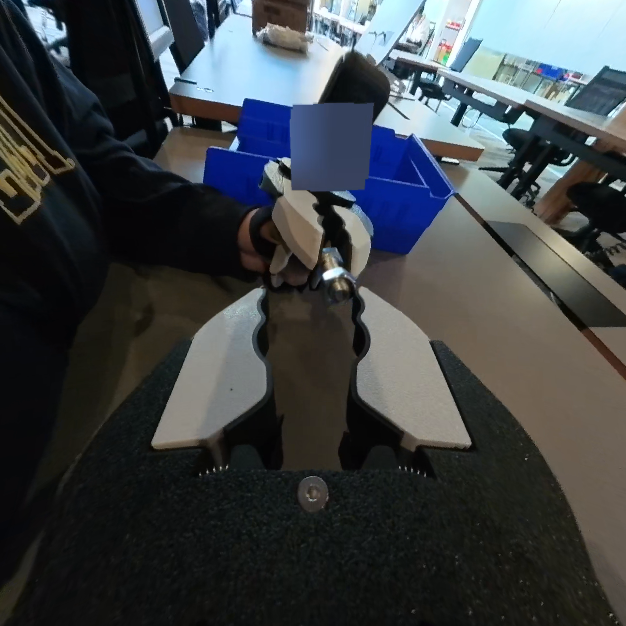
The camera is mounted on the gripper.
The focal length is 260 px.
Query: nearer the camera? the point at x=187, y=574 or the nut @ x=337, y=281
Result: point at x=187, y=574
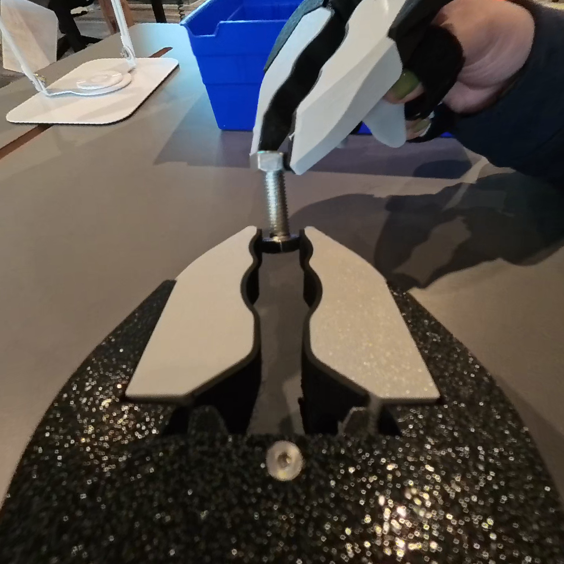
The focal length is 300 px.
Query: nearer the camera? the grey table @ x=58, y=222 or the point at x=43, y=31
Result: grey table @ x=58, y=222
